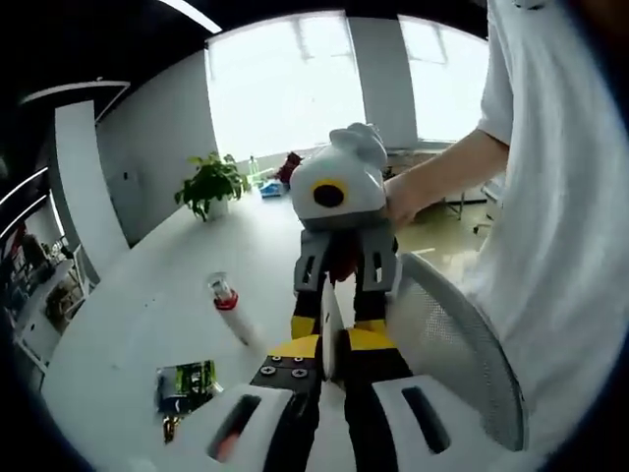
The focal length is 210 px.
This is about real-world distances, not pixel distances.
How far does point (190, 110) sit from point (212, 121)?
1.301 feet

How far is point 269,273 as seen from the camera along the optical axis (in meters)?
0.553

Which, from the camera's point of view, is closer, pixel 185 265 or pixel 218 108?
pixel 185 265

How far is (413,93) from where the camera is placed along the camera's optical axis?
6.109ft

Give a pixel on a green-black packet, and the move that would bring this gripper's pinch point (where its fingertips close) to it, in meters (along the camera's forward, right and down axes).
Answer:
[186,385], offset (0.132, -0.249, 0.235)

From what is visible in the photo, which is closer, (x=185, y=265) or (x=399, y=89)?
(x=185, y=265)

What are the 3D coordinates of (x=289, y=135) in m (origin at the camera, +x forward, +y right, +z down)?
(2.207, -0.339, -1.169)

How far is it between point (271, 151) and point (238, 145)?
0.436m

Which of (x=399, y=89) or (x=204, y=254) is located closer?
(x=204, y=254)

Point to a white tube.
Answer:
(328,329)

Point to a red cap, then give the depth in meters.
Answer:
(232, 305), 0.293 meters

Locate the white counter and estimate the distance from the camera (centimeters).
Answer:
(147,295), 50.3 centimeters

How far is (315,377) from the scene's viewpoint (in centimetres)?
6.7

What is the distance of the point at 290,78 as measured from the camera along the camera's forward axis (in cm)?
187.2

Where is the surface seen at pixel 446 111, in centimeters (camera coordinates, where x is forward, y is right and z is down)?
(195.9, 165.9, -160.8)

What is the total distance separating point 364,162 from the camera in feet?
0.502

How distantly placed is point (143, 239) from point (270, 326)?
1151 mm

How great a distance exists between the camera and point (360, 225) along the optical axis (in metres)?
0.183

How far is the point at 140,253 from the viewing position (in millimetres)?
794

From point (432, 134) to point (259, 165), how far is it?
2.198 meters

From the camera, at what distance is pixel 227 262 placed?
632mm
